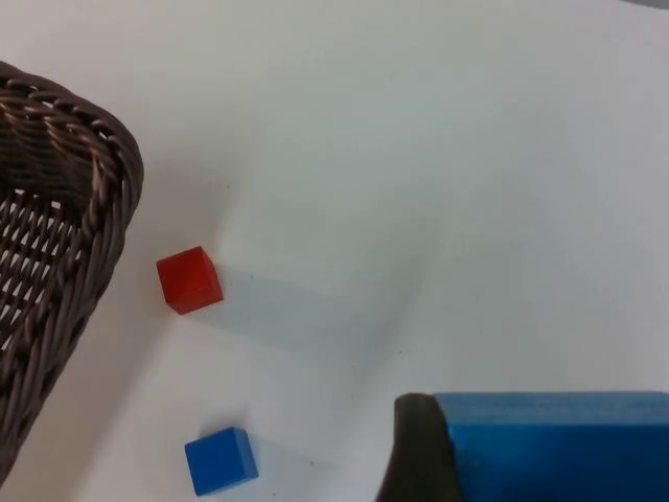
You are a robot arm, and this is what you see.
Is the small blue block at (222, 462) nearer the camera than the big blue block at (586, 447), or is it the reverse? the big blue block
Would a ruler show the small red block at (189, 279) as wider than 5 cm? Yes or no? no
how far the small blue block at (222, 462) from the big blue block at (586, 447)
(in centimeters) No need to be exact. 28 cm
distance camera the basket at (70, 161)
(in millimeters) 346 mm
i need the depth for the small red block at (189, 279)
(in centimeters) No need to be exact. 38 cm
